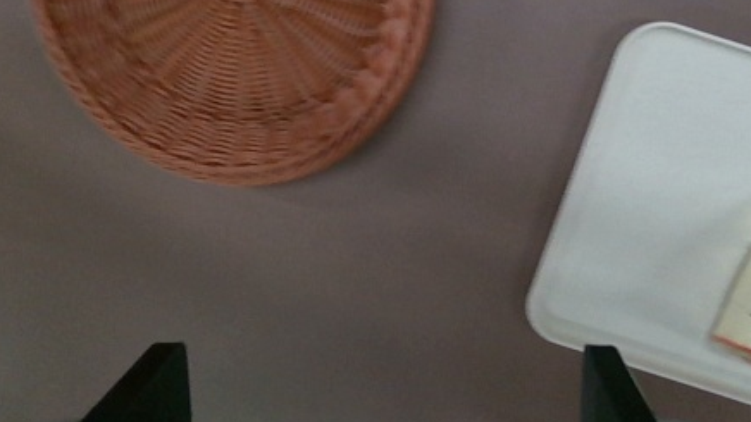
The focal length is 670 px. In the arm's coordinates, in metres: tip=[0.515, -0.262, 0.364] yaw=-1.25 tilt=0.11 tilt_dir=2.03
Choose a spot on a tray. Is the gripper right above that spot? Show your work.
Tray: at (705, 119)
Where the gripper would land: (471, 122)
Gap right in the picture ≈ 0.175 m
Gap up in the picture ≈ 0.003 m
Picture right, in the arm's axes = (cos(yaw), sin(yaw)) = (cos(-1.25), sin(-1.25)) = (0.315, -0.949)
Picture up, in the arm's axes = (-sin(yaw), cos(yaw)) = (0.949, 0.315)
Move = gap right * picture right + gap up * picture up = 0.175 * (0.315, -0.949) + 0.003 * (0.949, 0.315) = (0.058, -0.165) m
New position = tip + move = (0.515, -0.262) + (0.058, -0.165) = (0.573, -0.427) m
Distance to move = sqrt(0.058^2 + (-0.165)^2) = 0.175 m
Lined up (within 0.02 m)? 0.175 >= 0.02, so no
